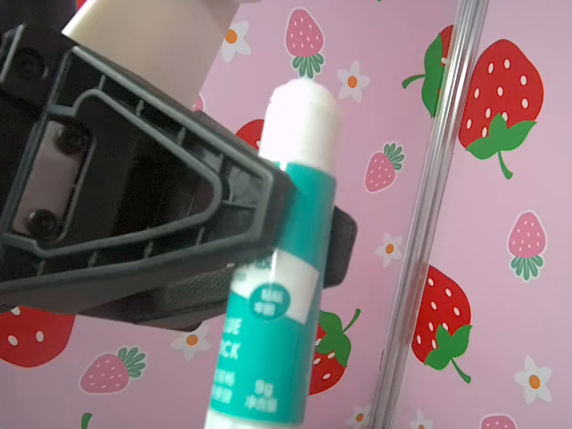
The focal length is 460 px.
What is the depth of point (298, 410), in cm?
9.6
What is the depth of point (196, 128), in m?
0.112
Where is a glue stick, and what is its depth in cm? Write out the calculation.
Position in the image: (270, 325)
Opposite edges: (232, 282), (319, 298)
Size in pixels = sqrt((319 - 232)^2 + (298 - 282)^2) = 88 px
Actual size ≈ 1.9 cm
Distance = focal length * actual size / size in pixels = 460 * 1.9 / 88 = 9.9 cm
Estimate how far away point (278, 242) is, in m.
0.100
